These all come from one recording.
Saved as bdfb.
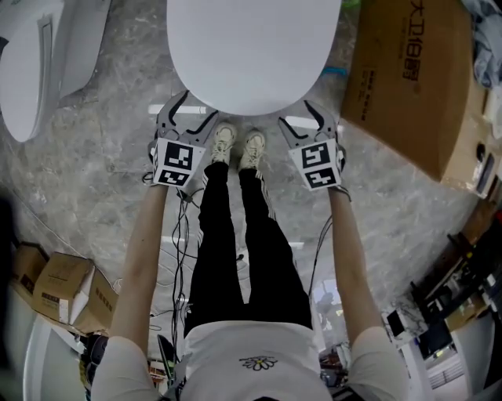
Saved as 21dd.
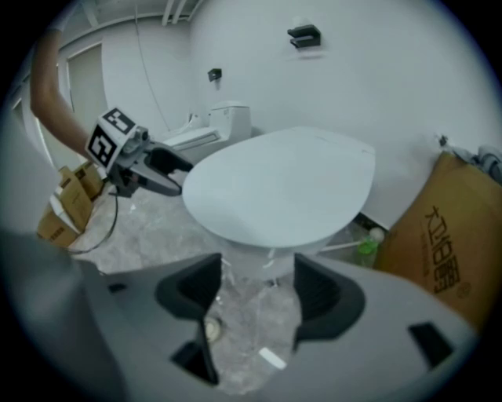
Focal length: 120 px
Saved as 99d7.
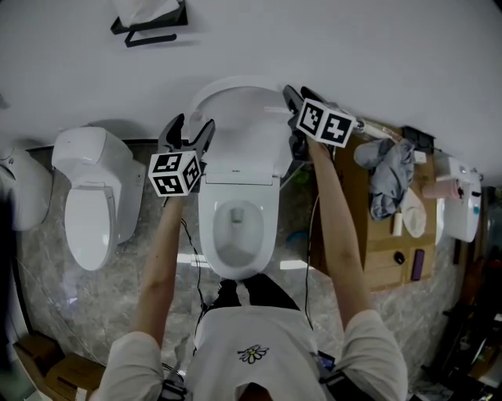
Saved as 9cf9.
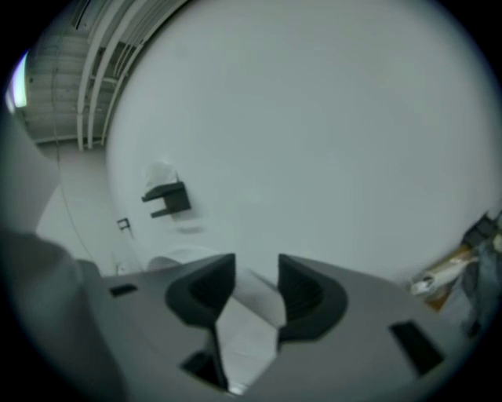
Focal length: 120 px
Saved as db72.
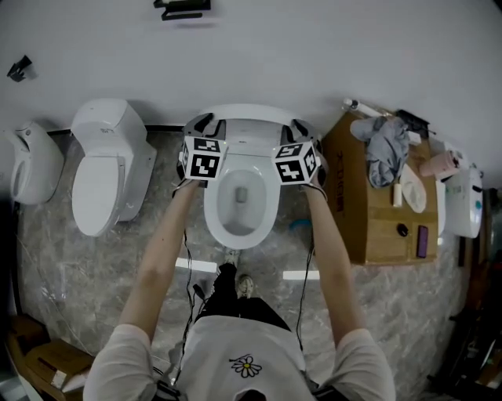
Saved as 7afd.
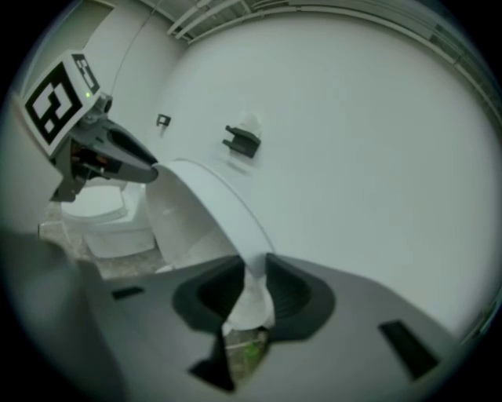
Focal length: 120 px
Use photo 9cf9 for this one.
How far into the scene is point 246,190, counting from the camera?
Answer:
About 284 mm.
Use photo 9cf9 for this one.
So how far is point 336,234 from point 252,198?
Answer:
roughly 214 mm
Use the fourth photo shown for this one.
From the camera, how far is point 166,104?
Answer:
329 mm.
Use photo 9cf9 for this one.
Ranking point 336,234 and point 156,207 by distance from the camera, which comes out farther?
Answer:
Point 156,207 is further away.
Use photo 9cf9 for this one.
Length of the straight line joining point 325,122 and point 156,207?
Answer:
roughly 709 mm
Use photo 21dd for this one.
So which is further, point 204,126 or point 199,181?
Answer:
I think point 204,126.
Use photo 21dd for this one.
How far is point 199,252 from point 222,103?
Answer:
About 1072 mm.
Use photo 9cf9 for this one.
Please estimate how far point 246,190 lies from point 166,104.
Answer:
Close to 481 mm.
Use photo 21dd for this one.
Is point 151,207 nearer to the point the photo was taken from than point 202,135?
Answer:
no
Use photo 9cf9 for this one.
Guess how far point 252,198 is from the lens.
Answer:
Its depth is about 283 mm.
